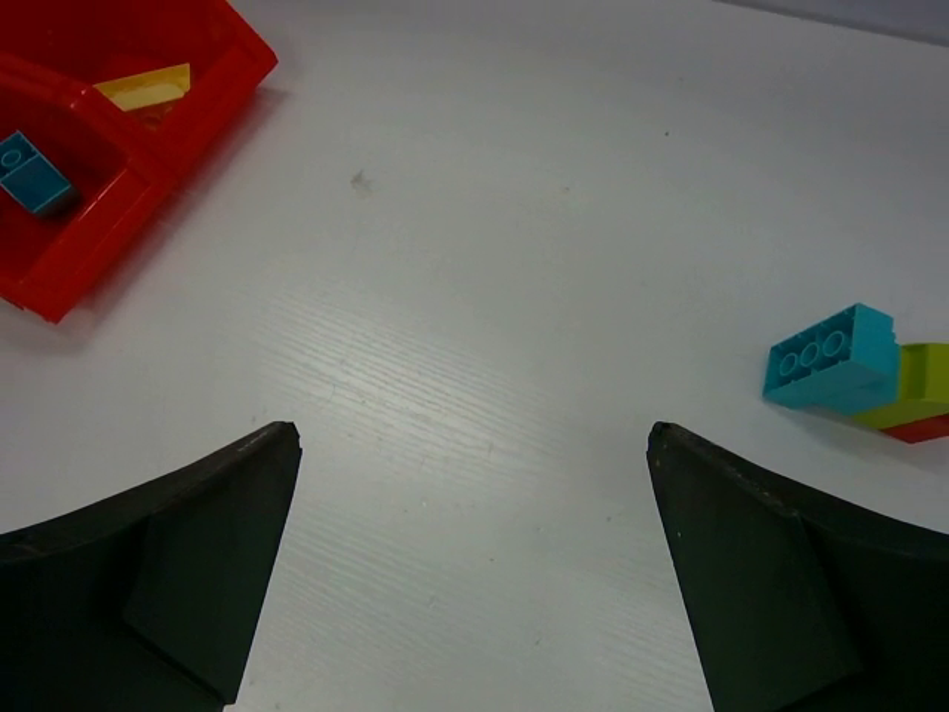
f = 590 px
**Left or right: which way must the jaws travel to line up with the red tray near (x=123, y=162)? Tell me briefly.**
Should be left.

**How much more must the gripper move forward for its fingers to be level with the green brick near (x=924, y=362) in cm? Roughly is fine. Tell me briefly.**
9cm along the approach axis.

**How much further along its pointing direction must the tool tip go to reach the level of the red tray near (x=123, y=162) in cm? Roughly is fine. Tell me briefly.**
25cm along the approach axis.

**On which side, left or right, of the fingers is the green brick near (x=924, y=362)? Tell me briefly.**
Right.

